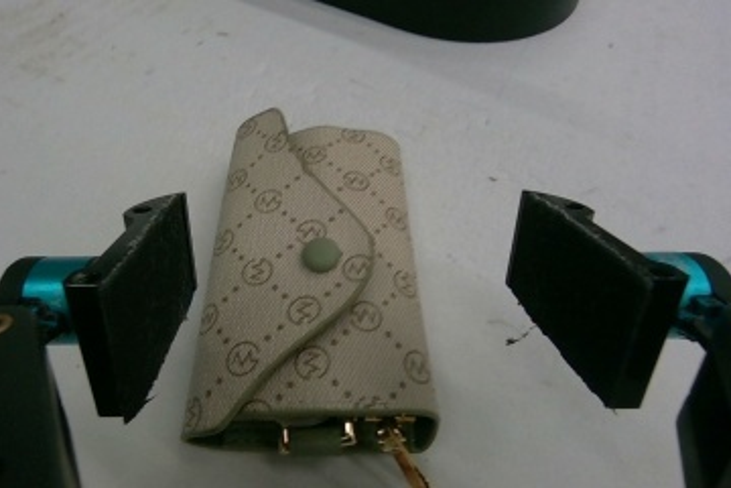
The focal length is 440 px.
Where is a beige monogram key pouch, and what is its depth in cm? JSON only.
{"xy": [311, 381], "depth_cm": 10.2}
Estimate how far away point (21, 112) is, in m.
0.195
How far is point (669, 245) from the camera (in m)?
0.152
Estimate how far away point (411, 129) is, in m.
0.190
